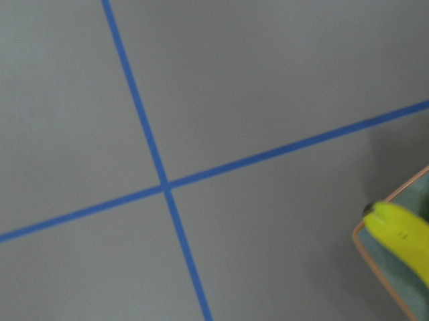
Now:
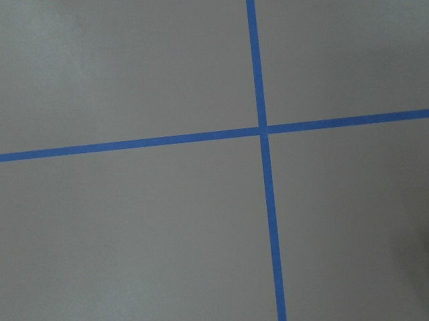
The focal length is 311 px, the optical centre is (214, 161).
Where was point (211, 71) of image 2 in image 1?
[110, 139]
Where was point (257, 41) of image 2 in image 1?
[146, 103]
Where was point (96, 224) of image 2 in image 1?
[35, 303]
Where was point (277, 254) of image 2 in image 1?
[206, 298]
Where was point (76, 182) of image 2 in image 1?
[8, 268]
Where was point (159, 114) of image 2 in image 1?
[70, 188]
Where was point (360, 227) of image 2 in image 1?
[276, 257]
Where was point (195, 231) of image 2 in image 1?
[126, 292]
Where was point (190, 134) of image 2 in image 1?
[103, 202]
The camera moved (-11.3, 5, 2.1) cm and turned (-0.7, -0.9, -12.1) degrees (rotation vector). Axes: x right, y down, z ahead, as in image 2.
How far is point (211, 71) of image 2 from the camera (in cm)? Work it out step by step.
Match in image 1: (110, 139)
Lens distortion: small
With the camera's turn undone = (110, 139) rotated by (0.7, 0.9, 12.1) degrees = (123, 115)
Shift in x = 123 − 211 = -88 px
Pixels from centre = 123 − 214 = -91 px
Depth = (focal length × move right − pixels from centre × move ahead) / shift = (311 × (-11.3) − (-91) × 2.1) / (-88) = (-3514.3 − (-191.1)) / (-88) = -3323.2 / (-88) = 37.8 cm
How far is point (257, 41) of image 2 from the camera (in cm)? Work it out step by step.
Match in image 1: (146, 103)
Lens distortion: small
With the camera's turn undone = (146, 103) rotated by (0.7, 0.9, 12.1) degrees = (165, 87)
Shift in x = 165 − 257 = -92 px
Pixels from centre = 165 − 214 = -49 px
Depth = (focal length × move right − pixels from centre × move ahead) / shift = (311 × (-11.3) − (-49) × 2.1) / (-92) = (-3514.3 − (-102.9)) / (-92) = -3411.4 / (-92) = 37.1 cm
